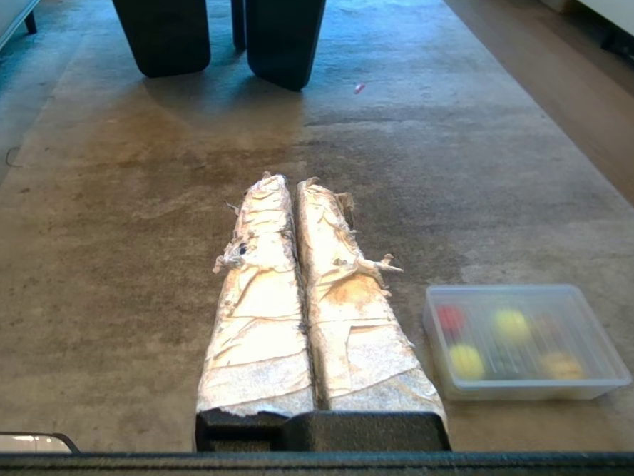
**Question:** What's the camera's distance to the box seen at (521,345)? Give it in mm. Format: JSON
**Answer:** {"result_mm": 795}

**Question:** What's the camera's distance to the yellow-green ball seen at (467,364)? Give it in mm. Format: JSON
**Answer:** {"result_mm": 748}

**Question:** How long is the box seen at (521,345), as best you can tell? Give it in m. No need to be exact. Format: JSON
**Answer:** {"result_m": 0.31}

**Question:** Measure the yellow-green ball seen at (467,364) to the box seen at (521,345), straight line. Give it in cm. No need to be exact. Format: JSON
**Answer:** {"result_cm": 13}

